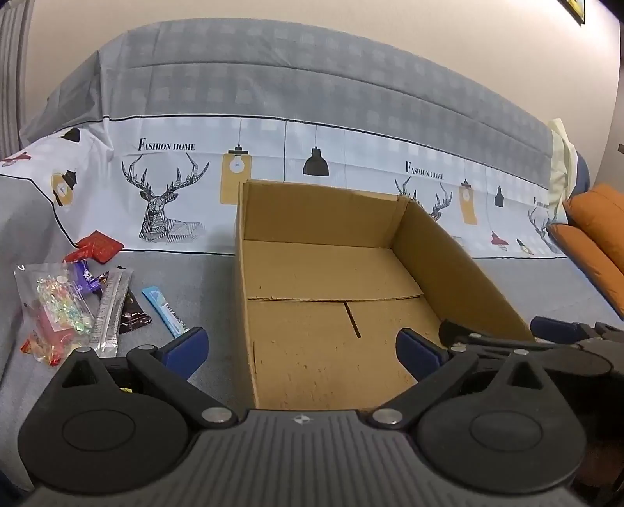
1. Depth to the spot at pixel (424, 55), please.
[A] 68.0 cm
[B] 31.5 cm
A
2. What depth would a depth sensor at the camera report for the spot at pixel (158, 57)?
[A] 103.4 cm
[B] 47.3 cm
B
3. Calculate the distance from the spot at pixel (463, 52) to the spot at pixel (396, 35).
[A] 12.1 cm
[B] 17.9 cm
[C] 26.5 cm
C
